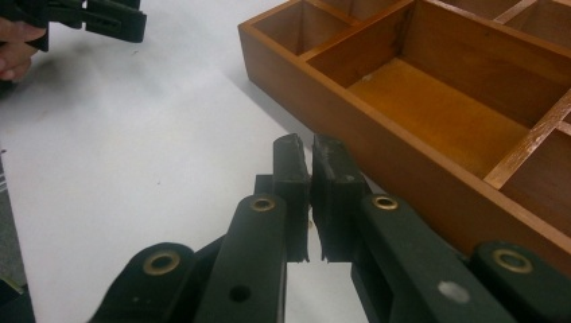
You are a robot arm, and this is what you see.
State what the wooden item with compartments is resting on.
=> It is resting on a white tabletop.
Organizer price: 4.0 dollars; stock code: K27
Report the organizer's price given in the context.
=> The organizer's price is 4.0 dollars.
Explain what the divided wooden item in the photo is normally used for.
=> It is normally used for storing and sorting small items in separate compartments.
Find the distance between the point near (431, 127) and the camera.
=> about 0.213m
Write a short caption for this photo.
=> Black gripper beside a wooden compartment tray
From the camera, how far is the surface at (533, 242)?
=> about 0.120m
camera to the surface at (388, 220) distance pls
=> about 0.066m
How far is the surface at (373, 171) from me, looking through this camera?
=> about 0.186m
